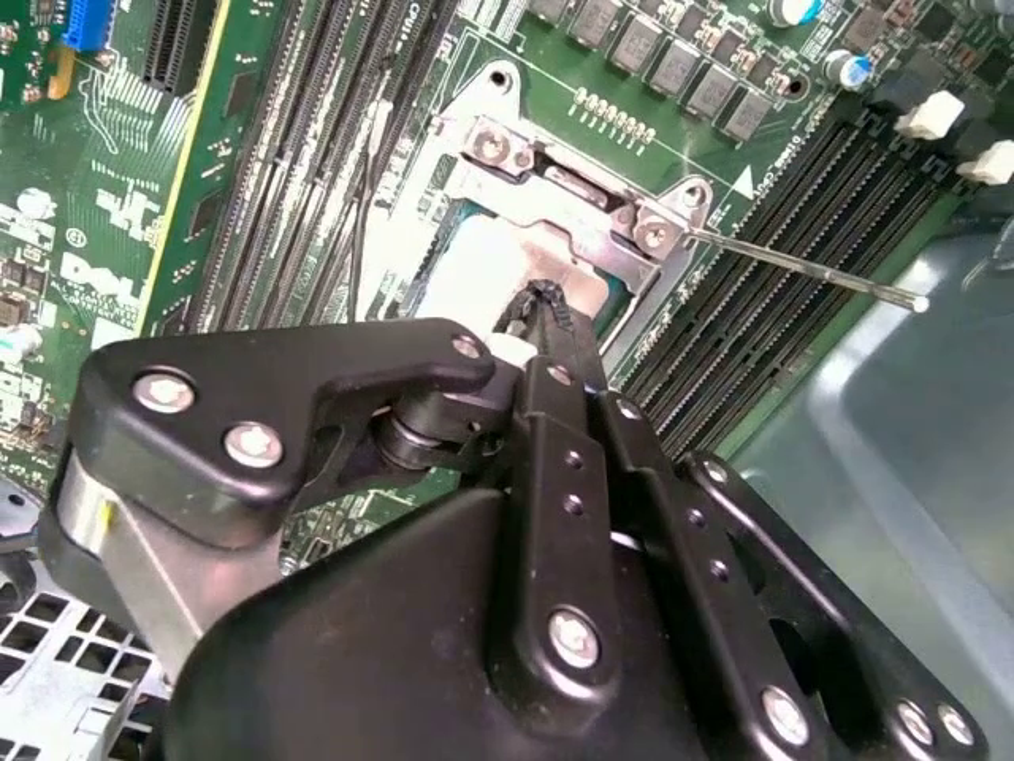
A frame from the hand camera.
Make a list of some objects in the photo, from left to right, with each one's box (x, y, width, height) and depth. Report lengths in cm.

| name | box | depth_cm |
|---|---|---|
| green motherboard | [0, 0, 1014, 493] | 13.3 |
| black RAM slot | [143, 0, 74, 95] | 13.4 |
| black expansion slot | [624, 98, 342, 359] | 15.9 |
| metal lever rod | [688, 230, 242, 84] | 9.8 |
| cylindrical capacitor | [824, 49, 49, 41] | 13.9 |
| white plastic connector | [895, 90, 70, 50] | 13.4 |
| white plastic connector | [957, 140, 57, 45] | 13.9 |

